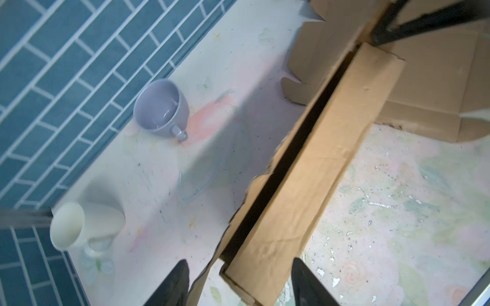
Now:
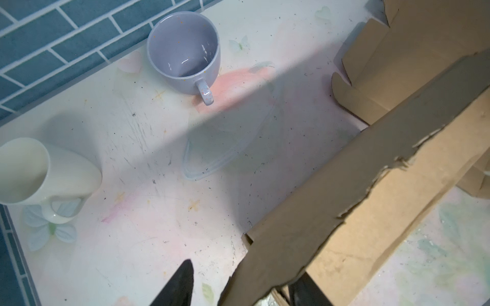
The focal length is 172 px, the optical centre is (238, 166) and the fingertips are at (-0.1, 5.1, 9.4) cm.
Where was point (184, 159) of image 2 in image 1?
[179, 187]
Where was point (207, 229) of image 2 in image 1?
[205, 239]
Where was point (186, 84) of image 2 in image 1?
[165, 131]
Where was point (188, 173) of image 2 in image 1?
[184, 197]
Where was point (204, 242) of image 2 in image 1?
[205, 251]
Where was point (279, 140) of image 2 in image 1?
[249, 149]
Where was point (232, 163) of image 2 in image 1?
[216, 180]
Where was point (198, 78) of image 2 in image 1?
[171, 124]
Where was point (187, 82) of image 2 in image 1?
[164, 130]
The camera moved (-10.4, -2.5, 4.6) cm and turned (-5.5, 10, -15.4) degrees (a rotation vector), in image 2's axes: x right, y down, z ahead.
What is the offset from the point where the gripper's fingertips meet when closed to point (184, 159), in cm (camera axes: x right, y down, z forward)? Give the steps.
In image 1: (179, 187)
Lens distortion: small
Corrected for the turn = (179, 187) rotated by (5.5, -10, 15.4) degrees = (142, 150)
Parallax in x = 142 − 184 = -42 px
Pixels from centre = 142 − 238 = -96 px
Depth = (focal length × move right − pixels from centre × move ahead) / parallax = (172 × (-10.4) − (-96) × 4.6) / (-42) = (-1788.8 − (-441.6)) / (-42) = -1347.2 / (-42) = 32.1 cm
Right of the camera = (x − centre x) × depth / focal length = (184 − 238) × 32.1 / 172 = -10.1 cm
Down from the camera = (y − centre y) × depth / focal length = (159 − 166) × 32.1 / 172 = -1.3 cm
From the fingertips = (right, down, depth) − fingertips = (-10.1, -1.3, 32.1) − (-0.1, 5.1, 9.4) = (-10.0, -6.4, 22.7) cm
Between the fingers? no
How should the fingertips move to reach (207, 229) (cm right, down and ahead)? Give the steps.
In image 1: (205, 239)
Lens distortion: small
Corrected for the turn = (205, 239) rotated by (5.5, -10, 15.4) degrees = (158, 208)
Parallax in x = 158 − 207 = -49 px
Pixels from centre = 158 − 238 = -80 px
Depth = (focal length × move right − pixels from centre × move ahead) / parallax = (172 × (-10.4) − (-80) × 4.6) / (-49) = (-1788.8 − (-368)) / (-49) = -1420.8 / (-49) = 29.0 cm
Right of the camera ≈ -5.2 cm
Down from the camera ≈ 9.8 cm
From the fingertips = (right, down, depth) − fingertips = (-5.2, 9.8, 29.0) − (-0.1, 5.1, 9.4) = (-5.1, 4.7, 19.6) cm
Between the fingers? no
